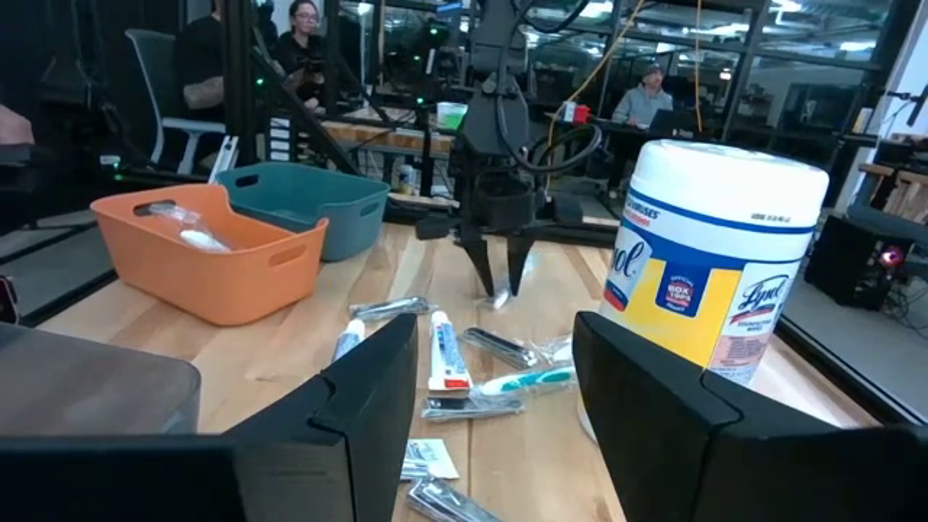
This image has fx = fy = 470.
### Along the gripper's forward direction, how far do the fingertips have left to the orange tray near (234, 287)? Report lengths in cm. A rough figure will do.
27 centimetres from the fingertips.

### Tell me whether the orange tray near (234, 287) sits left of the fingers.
yep

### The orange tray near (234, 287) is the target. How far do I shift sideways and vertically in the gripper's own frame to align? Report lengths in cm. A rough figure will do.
You'd move 21 centimetres left and 10 centimetres down.

